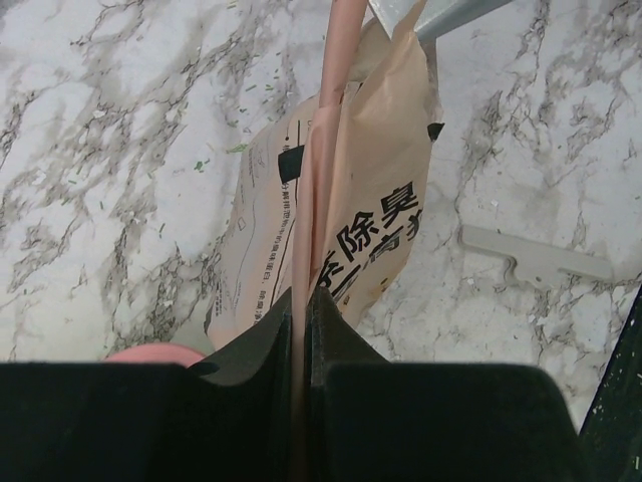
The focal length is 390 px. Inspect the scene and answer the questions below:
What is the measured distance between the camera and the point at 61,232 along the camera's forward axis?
14.87 inches

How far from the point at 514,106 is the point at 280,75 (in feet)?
0.796

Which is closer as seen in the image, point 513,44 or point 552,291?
point 552,291

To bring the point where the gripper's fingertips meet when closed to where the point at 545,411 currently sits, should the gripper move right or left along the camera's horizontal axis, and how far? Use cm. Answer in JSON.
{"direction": "right", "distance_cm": 2.5}

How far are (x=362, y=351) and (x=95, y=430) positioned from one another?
0.202 feet

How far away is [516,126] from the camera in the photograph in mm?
399

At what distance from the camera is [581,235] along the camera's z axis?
1.266 ft

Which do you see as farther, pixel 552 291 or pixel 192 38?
pixel 192 38

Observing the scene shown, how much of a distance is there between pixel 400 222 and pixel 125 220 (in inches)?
11.56

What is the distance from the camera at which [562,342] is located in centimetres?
37.3

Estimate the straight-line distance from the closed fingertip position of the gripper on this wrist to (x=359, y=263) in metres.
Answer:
0.056

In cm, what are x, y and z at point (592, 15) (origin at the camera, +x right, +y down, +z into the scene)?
(28.6, -24.6, 41.6)

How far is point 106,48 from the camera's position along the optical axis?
40.3cm

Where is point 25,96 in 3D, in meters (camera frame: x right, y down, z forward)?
(-0.304, -0.152, 0.395)

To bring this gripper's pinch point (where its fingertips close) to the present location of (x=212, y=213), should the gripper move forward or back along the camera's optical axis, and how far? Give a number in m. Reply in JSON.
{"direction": "forward", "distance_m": 0.233}

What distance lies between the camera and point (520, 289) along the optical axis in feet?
1.241

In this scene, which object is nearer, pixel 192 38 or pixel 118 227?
pixel 118 227

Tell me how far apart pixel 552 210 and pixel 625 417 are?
205mm

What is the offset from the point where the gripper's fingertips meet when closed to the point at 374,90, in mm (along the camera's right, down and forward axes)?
(25, -74, -10)

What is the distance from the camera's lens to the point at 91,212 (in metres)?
0.381

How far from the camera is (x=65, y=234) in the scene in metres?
0.378

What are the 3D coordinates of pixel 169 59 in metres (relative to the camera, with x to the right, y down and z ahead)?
(-0.161, -0.192, 0.402)

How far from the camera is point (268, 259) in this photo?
18.5 cm

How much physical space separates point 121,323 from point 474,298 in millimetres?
336

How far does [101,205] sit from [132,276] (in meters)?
0.078
